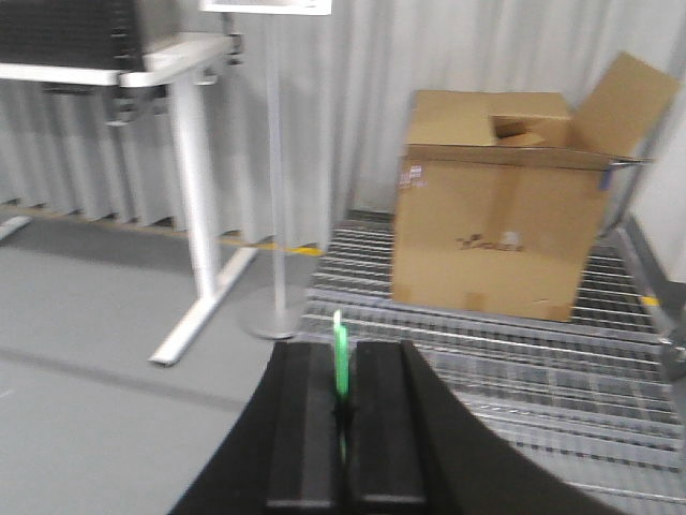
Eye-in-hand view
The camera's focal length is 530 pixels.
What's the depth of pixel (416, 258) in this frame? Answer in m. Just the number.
1.430
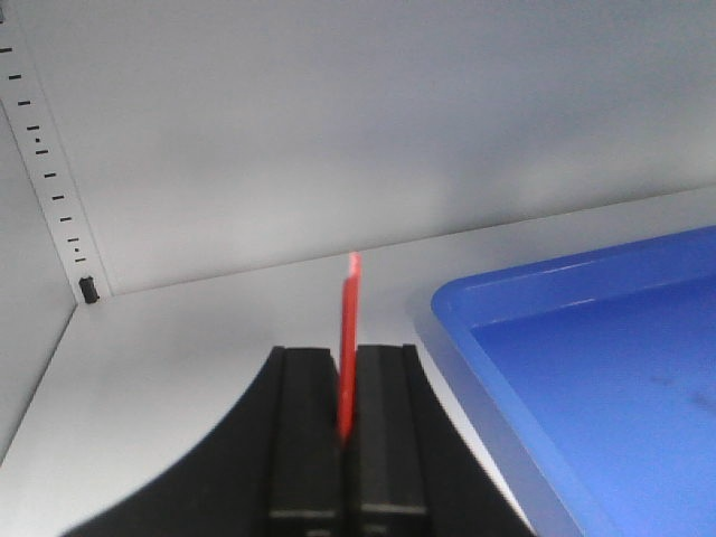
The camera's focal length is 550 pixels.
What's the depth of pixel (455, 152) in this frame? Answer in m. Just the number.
0.523
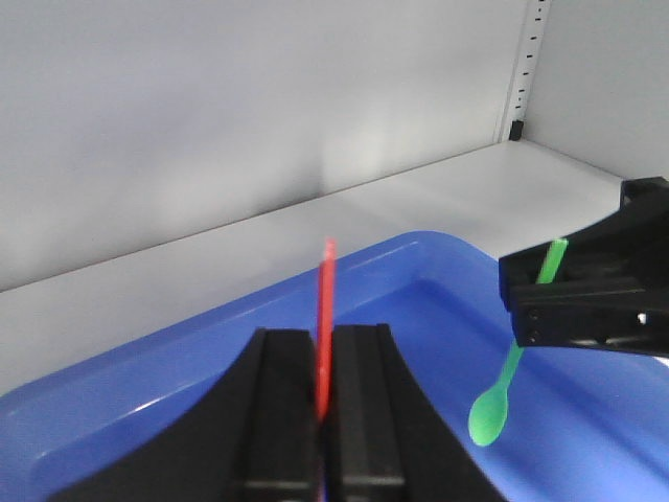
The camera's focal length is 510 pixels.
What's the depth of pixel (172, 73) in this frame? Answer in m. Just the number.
0.386
